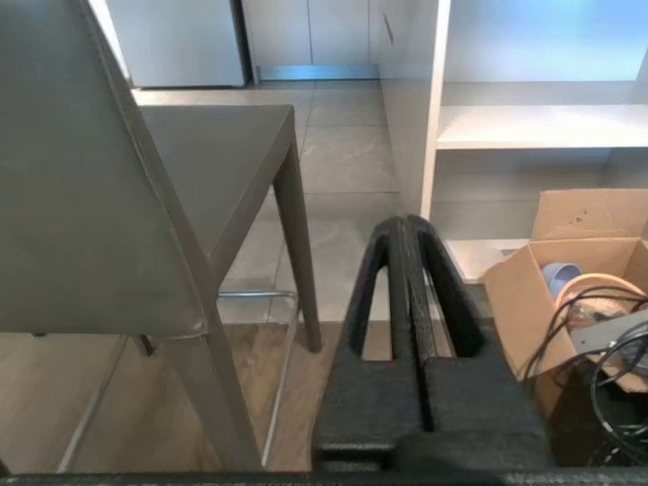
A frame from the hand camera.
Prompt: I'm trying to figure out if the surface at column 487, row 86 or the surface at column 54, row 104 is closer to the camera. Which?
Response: the surface at column 54, row 104

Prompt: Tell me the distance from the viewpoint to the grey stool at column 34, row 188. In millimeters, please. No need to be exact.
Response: 274 mm

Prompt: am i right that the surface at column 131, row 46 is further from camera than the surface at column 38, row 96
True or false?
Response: true

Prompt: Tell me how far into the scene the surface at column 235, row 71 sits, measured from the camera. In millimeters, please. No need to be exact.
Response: 2361 mm

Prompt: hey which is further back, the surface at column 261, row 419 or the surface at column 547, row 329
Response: the surface at column 261, row 419

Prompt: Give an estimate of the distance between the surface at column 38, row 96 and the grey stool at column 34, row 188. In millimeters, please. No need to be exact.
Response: 61 mm

